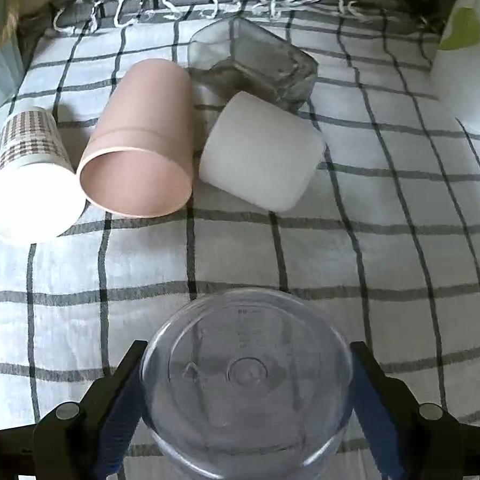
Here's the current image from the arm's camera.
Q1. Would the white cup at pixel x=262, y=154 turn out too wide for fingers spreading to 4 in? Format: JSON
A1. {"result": false}

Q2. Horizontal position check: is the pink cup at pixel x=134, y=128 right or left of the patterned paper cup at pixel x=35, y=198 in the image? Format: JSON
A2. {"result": "right"}

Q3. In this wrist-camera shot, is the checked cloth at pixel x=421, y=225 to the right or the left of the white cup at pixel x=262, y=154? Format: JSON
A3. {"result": "right"}

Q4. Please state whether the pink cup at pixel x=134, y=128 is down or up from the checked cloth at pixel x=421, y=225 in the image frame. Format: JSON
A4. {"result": "up"}

